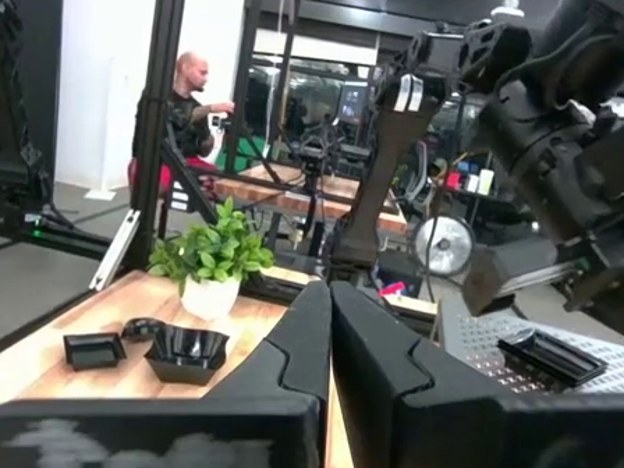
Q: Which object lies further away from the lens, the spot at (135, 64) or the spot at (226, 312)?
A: The spot at (135, 64).
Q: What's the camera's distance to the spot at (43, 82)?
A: 3.36 m.
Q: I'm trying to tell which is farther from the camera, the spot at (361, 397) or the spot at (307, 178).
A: The spot at (307, 178).
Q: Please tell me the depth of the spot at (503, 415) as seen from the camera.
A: 0.04 m.
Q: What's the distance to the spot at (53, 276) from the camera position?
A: 2.65 m.
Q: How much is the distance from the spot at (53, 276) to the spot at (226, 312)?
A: 2.42 m.
